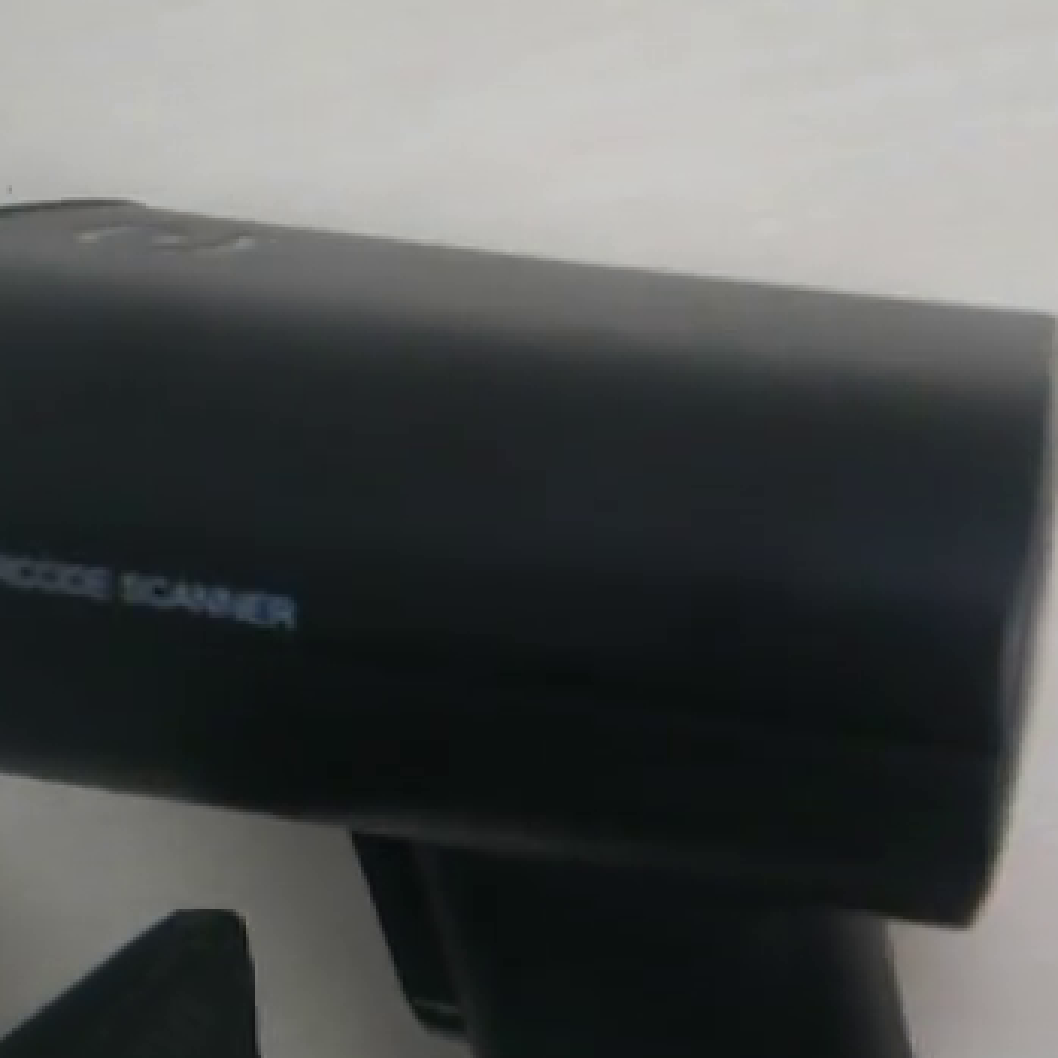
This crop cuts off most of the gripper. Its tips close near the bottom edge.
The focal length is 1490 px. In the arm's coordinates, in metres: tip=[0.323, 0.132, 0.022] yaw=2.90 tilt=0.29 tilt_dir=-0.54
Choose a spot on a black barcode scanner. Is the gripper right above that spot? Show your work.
Black barcode scanner: at (419, 513)
Going straight down, the gripper lands at: (711, 1019)
Offset right in the picture ≈ -0.015 m
Offset up in the picture ≈ 0.045 m
Picture right, in the arm's axes = (cos(yaw), sin(yaw)) = (cos(2.90), sin(2.90)) = (-0.971, 0.239)
Picture up, in the arm's axes = (-sin(yaw), cos(yaw)) = (-0.239, -0.971)
Move = offset right * picture right + offset up * picture up = -0.015 * (-0.971, 0.239) + 0.045 * (-0.239, -0.971) = (0.004, -0.047) m
New position = tip + move = (0.323, 0.132) + (0.004, -0.047) = (0.327, 0.085) m
Length of the move = sqrt(0.004^2 + (-0.047)^2) = 0.047 m
Lined up (within 0.02 m)? 0.047 >= 0.02, so no
